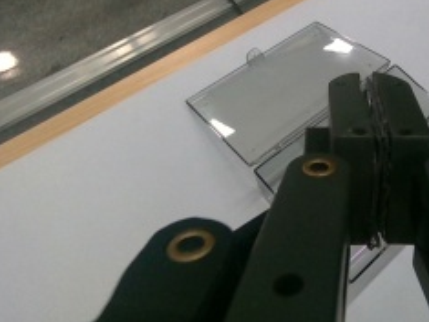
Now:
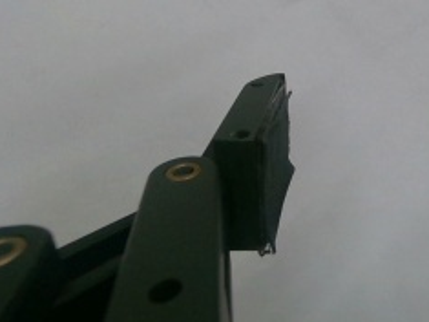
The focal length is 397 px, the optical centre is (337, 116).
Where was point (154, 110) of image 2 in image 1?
out of view
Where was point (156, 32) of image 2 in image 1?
out of view
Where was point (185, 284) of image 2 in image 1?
on the gripper
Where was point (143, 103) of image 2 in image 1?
out of view
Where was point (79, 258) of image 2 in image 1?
on the gripper
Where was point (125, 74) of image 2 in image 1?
out of view
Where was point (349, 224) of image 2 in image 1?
out of view
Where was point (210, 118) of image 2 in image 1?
out of view
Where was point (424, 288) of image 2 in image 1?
out of view
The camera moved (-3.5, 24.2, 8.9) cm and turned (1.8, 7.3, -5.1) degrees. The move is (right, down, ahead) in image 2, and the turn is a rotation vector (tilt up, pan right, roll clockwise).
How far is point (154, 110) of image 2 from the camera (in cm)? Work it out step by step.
Same point in image 1: out of view, so can't triangulate
Depth ≈ 16.9 cm
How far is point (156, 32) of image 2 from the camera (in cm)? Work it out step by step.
Same point in image 1: out of view, so can't triangulate
Depth ≈ 19.1 cm
